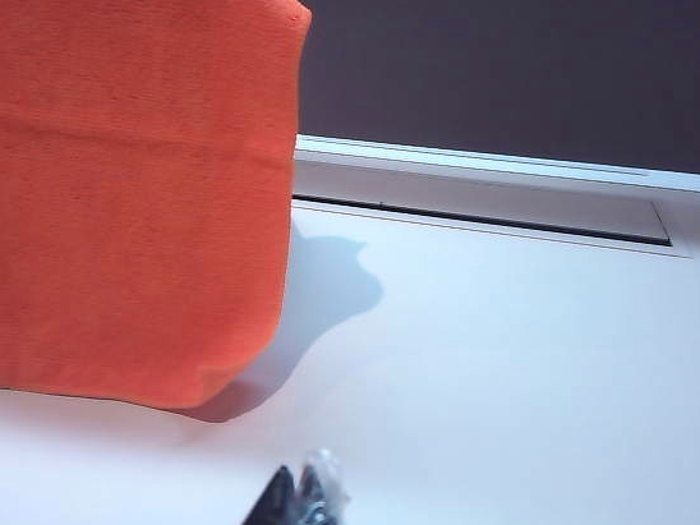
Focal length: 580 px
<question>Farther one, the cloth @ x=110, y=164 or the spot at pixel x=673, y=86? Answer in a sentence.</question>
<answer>The spot at pixel x=673, y=86, it's more distant.</answer>
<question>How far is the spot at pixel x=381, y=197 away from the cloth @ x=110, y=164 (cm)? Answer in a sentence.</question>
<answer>That's roughly 30.0 cm.</answer>
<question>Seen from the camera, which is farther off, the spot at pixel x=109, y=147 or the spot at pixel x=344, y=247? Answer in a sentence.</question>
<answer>That's the spot at pixel x=344, y=247.</answer>
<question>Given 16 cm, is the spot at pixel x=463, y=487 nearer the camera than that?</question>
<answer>Nope.</answer>
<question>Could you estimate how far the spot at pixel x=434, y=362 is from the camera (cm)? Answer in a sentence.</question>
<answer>It's 35.3 cm away.</answer>
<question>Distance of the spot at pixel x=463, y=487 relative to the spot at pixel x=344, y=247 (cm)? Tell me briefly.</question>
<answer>~23.8 cm</answer>
